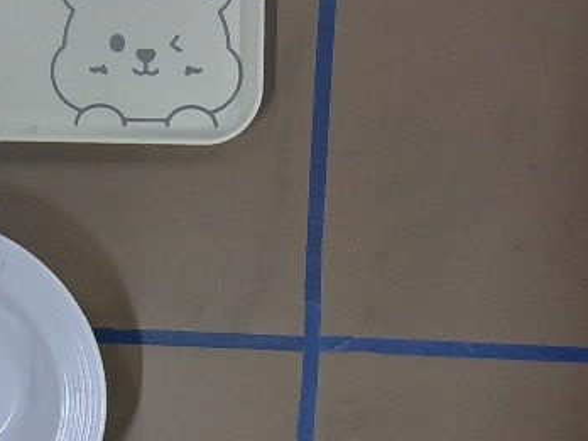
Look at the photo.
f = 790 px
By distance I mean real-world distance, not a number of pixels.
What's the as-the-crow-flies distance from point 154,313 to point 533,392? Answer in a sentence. The distance from point 154,313 to point 533,392 is 24.5 centimeters.
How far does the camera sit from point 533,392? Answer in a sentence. The camera sees point 533,392 at a depth of 50.5 centimeters.
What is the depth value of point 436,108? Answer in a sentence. Along the camera's viewing axis, point 436,108 is 49.0 centimeters out.
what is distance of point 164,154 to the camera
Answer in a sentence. In this image, the depth of point 164,154 is roughly 48.5 centimeters.
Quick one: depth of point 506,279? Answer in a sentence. The camera sees point 506,279 at a depth of 49.9 centimeters.
